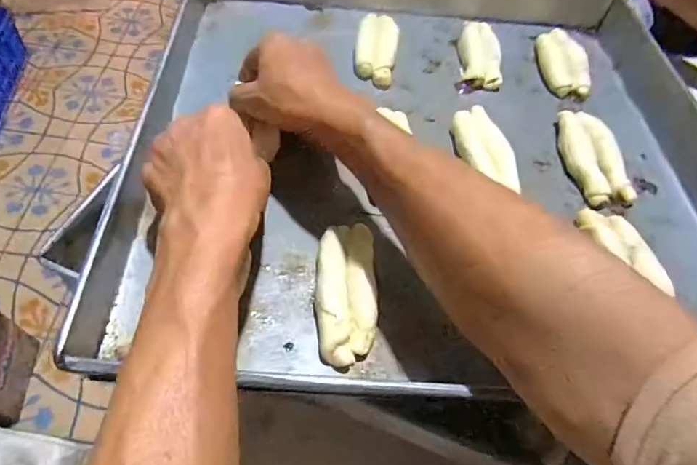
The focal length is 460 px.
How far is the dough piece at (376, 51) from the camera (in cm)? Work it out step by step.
Edges: (387, 15), (375, 86)
Actual span ≈ 7.5 cm
Span in the image = √((387 − 375)² + (86 − 15)²) = 72 px
Depth = focal length × actual span ÷ span in the image = 460 × 7.5 ÷ 72 = 47.9 cm
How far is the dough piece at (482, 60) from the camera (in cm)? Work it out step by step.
Edges: (477, 21), (479, 88)
Actual span ≈ 7.1 cm
Span in the image = √((479 − 477)² + (88 − 21)²) = 67 px
Depth = focal length × actual span ÷ span in the image = 460 × 7.1 ÷ 67 = 48.7 cm
